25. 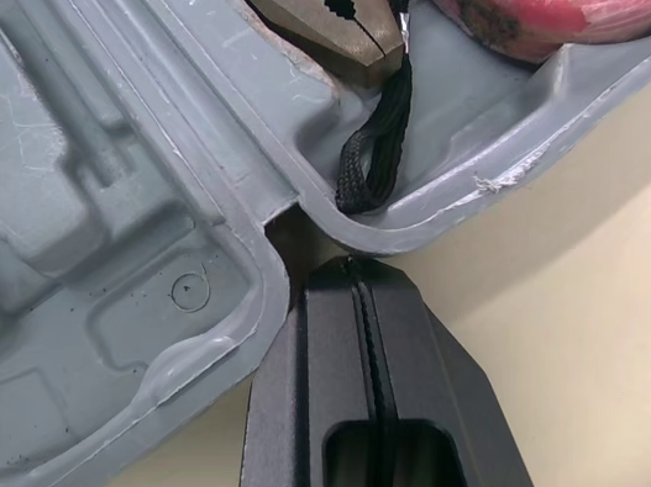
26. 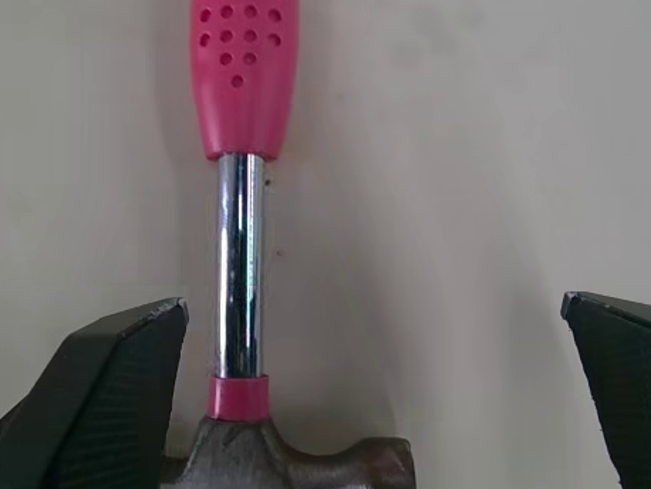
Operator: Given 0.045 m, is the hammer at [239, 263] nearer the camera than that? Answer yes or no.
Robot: no
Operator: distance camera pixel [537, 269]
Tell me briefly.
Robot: The depth of pixel [537, 269] is 0.118 m.
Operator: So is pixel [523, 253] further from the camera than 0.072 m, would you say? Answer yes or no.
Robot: yes
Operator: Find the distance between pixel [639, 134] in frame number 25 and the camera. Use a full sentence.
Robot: The depth at pixel [639, 134] in frame number 25 is 0.108 m.
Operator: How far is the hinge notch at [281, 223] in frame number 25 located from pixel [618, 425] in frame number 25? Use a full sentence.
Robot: The 3D distance between the hinge notch at [281, 223] in frame number 25 and pixel [618, 425] in frame number 25 comes to 0.074 m.
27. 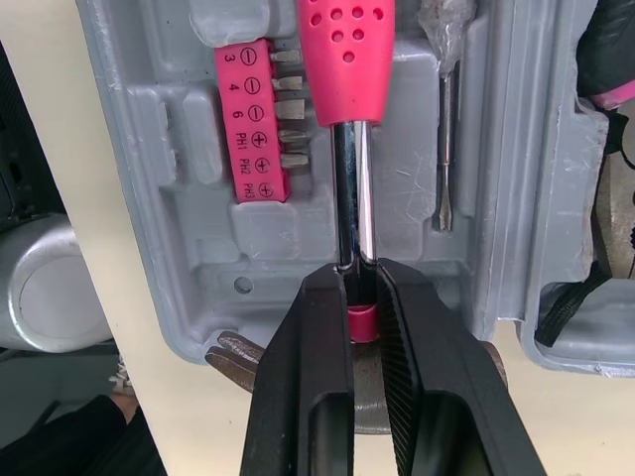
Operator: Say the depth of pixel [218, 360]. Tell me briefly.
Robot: The distance between the lens and pixel [218, 360] is 0.136 m.
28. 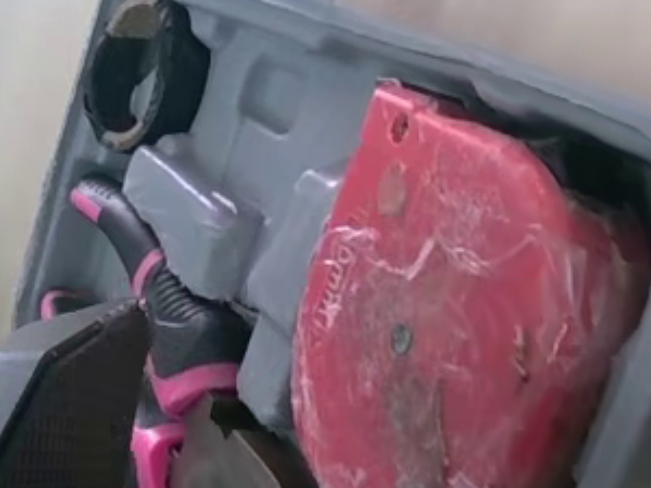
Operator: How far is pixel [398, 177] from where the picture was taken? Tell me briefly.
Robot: The distance from the camera to pixel [398, 177] is 0.115 m.
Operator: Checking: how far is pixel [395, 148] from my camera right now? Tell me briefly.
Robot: The depth at pixel [395, 148] is 0.116 m.
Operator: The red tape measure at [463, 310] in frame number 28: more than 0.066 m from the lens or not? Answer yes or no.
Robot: yes
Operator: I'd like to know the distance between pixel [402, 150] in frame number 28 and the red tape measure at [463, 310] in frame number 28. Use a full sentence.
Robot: The actual distance between pixel [402, 150] in frame number 28 and the red tape measure at [463, 310] in frame number 28 is close to 0.026 m.
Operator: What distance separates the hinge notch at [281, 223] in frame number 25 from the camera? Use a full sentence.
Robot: The depth of the hinge notch at [281, 223] in frame number 25 is 0.093 m.
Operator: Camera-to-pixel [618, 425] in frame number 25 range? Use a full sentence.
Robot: The camera sees pixel [618, 425] in frame number 25 at a depth of 0.095 m.
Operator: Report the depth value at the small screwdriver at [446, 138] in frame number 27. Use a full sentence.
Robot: The z-distance from the camera to the small screwdriver at [446, 138] in frame number 27 is 0.113 m.
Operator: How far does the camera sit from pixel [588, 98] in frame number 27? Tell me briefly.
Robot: Pixel [588, 98] in frame number 27 sits 0.106 m from the camera.
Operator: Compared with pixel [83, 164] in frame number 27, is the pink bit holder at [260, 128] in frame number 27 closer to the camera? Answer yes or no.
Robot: yes
